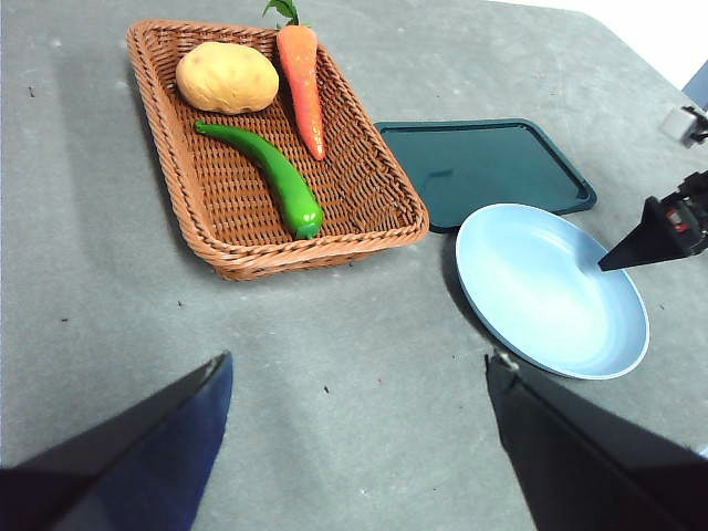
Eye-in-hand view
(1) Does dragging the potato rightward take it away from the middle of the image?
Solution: no
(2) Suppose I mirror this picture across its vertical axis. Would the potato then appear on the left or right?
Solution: right
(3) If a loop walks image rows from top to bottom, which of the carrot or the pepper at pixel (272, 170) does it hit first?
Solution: the carrot
